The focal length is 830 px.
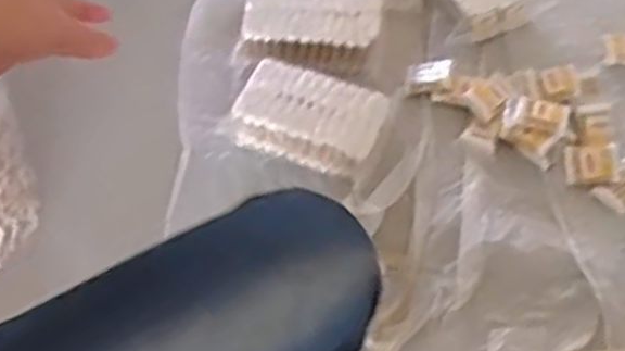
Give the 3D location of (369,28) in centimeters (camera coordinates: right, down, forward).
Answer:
(8.5, -21.8, 123.6)

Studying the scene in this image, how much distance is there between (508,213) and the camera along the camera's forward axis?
3.736 feet

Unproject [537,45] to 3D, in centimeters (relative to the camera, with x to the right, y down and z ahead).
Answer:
(34.3, -19.9, 125.9)

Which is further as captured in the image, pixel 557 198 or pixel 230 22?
pixel 230 22

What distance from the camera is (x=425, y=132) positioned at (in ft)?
3.928

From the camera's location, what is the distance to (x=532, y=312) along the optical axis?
42.03 inches

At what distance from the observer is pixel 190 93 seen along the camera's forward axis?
127.4cm

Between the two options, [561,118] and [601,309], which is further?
[561,118]

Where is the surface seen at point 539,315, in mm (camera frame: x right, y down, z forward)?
(292, 180, 1065)

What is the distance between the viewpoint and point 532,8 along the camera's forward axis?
1290mm

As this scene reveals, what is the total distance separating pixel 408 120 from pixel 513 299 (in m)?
0.299

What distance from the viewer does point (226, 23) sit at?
4.253ft

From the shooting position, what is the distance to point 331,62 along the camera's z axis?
49.47 inches

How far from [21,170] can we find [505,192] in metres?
0.660

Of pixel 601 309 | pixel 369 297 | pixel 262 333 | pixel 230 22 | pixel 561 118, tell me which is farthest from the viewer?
pixel 230 22

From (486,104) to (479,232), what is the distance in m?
0.194

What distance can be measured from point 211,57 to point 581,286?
0.633m

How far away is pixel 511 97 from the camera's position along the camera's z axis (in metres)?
1.191

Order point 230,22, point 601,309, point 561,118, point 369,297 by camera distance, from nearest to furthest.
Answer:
point 369,297 → point 601,309 → point 561,118 → point 230,22

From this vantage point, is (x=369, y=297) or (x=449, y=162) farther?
(x=449, y=162)

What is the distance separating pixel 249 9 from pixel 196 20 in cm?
10.4

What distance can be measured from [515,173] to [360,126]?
232 mm

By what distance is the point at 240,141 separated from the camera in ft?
3.934
